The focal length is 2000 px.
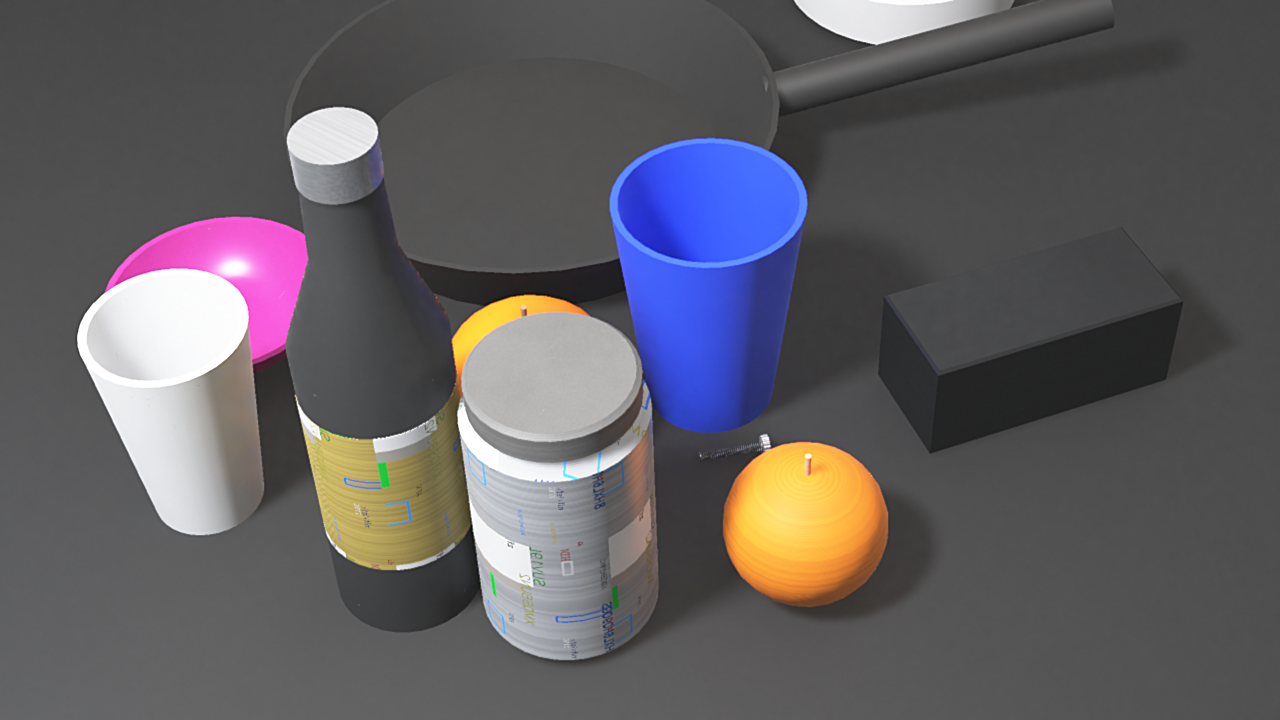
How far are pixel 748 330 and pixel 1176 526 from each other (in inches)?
7.70

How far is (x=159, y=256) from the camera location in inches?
36.91

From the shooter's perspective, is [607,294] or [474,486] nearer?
[474,486]

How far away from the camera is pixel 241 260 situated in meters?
0.948

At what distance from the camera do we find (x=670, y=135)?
1.016 metres

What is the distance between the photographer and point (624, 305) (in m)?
0.935

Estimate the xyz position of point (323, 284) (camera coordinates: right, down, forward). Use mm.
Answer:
(-109, -26, 692)

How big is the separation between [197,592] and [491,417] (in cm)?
19.0

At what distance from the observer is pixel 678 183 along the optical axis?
85.5 centimetres

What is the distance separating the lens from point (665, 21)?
3.412ft

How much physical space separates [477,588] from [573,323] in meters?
0.139

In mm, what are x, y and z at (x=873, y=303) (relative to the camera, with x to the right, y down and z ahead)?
(109, -26, 931)

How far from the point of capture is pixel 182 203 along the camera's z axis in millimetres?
996

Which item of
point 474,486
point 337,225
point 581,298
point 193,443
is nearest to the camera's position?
point 337,225

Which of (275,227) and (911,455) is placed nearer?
(911,455)

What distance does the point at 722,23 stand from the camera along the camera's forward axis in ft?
3.336

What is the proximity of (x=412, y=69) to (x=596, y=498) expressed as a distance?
1.293ft
